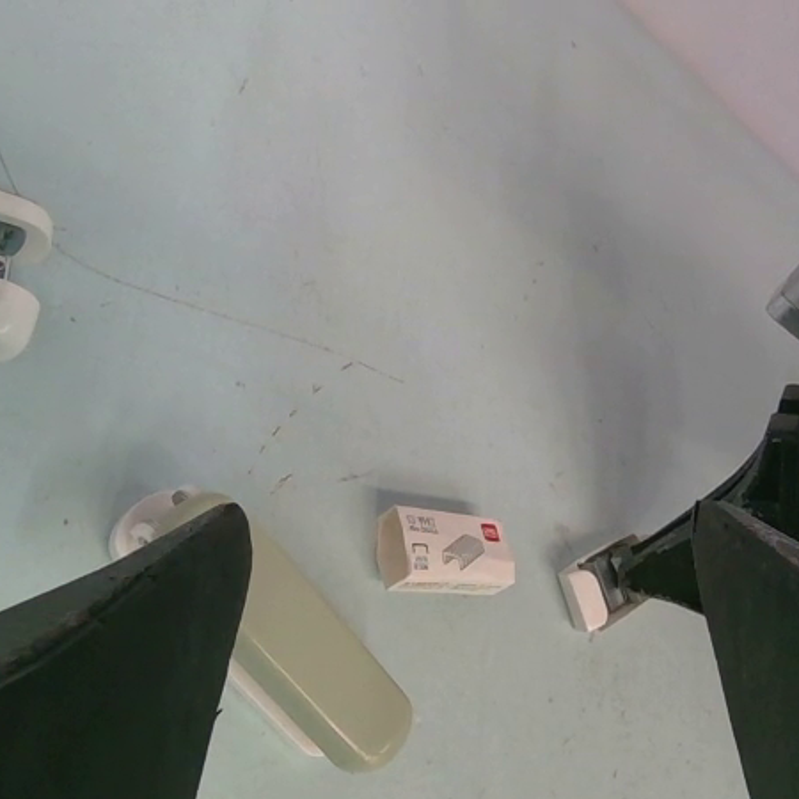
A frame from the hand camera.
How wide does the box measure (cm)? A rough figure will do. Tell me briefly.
Edge to edge, the box spans 3 cm.
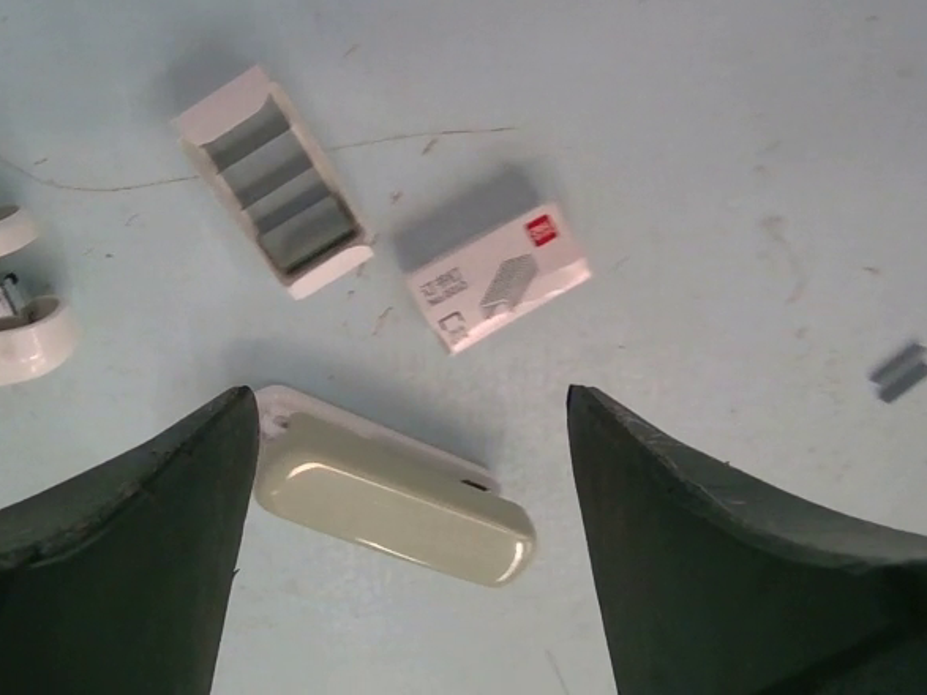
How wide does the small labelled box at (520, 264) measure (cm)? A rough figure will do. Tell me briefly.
Edge to edge, the small labelled box at (520, 264) spans 3 cm.
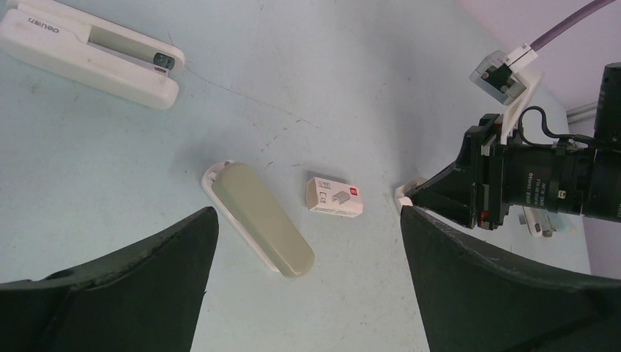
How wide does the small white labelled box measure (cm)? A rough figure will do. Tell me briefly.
Edge to edge, the small white labelled box spans 3 cm.
